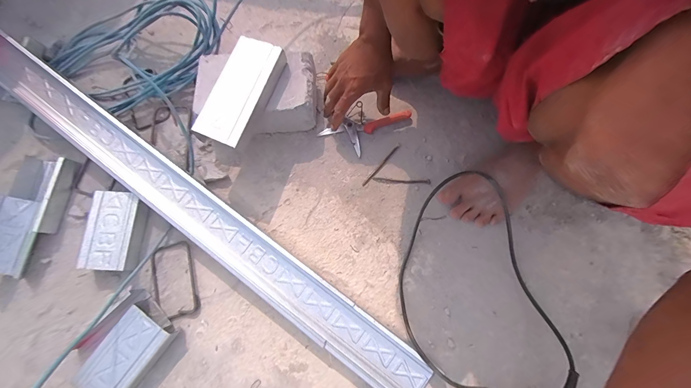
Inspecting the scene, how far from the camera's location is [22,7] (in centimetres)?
63.4

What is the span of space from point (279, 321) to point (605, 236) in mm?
549

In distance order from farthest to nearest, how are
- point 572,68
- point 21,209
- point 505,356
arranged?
point 21,209, point 505,356, point 572,68

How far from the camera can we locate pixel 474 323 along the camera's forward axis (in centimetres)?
46.7

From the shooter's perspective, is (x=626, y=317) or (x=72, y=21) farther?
(x=72, y=21)

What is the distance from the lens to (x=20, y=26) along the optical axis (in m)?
0.628

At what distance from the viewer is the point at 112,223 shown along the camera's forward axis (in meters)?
0.490

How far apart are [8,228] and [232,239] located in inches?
14.50

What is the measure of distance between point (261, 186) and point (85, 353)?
371 mm

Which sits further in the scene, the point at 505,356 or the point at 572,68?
the point at 505,356

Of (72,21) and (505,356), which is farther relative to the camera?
(72,21)

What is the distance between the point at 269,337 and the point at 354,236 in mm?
207

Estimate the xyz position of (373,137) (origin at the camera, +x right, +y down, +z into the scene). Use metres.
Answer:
(0.051, -0.104, 0.550)

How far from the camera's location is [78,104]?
21.49 inches

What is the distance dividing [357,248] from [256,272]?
0.167 metres

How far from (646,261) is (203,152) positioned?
0.767 metres

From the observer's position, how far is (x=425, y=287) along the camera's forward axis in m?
0.487

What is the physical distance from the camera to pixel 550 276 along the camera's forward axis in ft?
1.583

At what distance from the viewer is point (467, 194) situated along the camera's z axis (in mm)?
502

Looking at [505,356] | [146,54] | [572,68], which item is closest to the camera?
[572,68]

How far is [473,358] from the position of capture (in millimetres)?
452

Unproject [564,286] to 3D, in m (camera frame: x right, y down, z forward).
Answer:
(0.348, 0.148, 0.477)

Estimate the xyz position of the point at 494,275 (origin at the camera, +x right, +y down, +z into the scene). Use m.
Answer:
(0.241, 0.131, 0.486)
